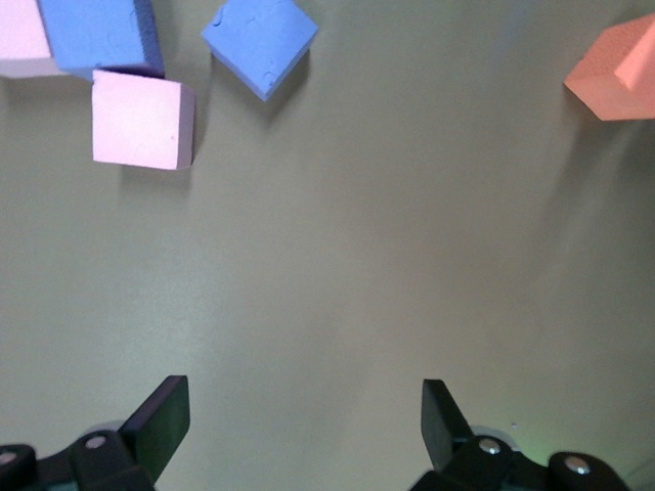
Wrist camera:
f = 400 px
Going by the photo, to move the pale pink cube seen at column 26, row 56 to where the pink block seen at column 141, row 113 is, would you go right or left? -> right
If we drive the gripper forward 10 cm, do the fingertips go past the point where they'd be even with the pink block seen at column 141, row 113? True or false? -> false
